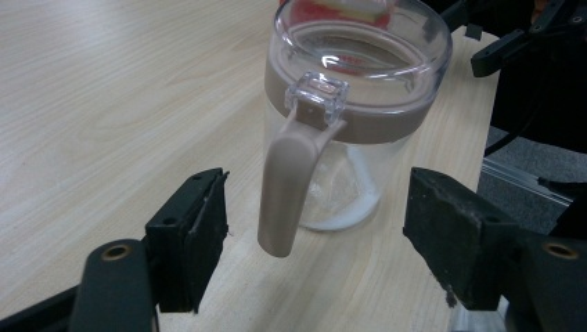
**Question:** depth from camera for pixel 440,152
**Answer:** 24.4 centimeters

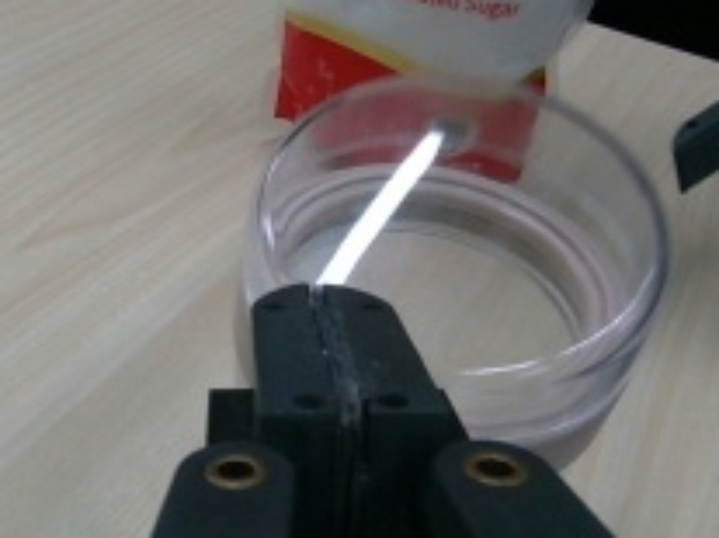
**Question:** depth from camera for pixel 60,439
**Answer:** 21.7 centimeters

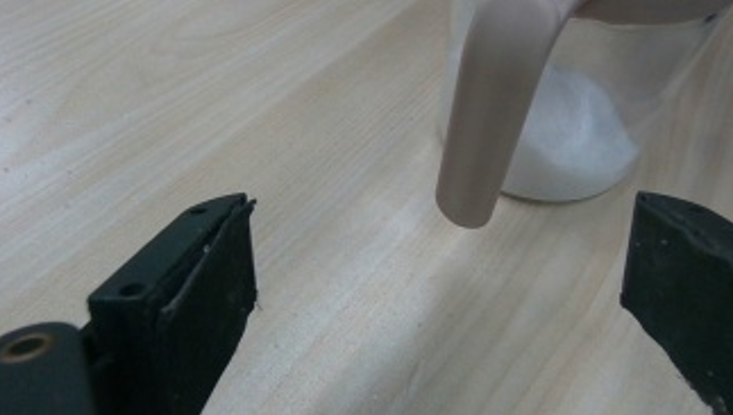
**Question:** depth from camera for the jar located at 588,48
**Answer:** 12.1 centimeters

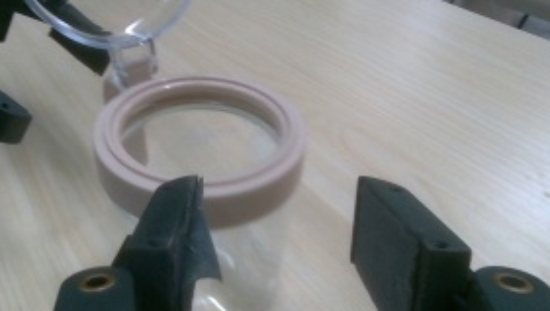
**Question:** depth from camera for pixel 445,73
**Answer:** 42.8 centimeters

